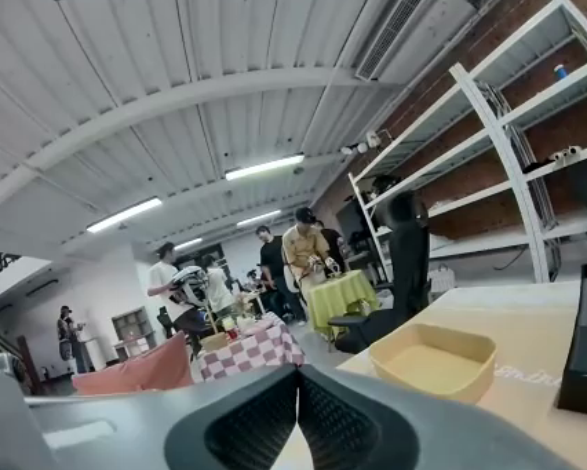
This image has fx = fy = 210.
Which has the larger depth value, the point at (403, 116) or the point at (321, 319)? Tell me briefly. The point at (403, 116) is deeper.
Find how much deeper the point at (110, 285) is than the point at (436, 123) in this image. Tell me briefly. By about 1.97m.
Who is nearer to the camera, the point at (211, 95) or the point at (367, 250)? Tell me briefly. The point at (211, 95) is the nearer one.
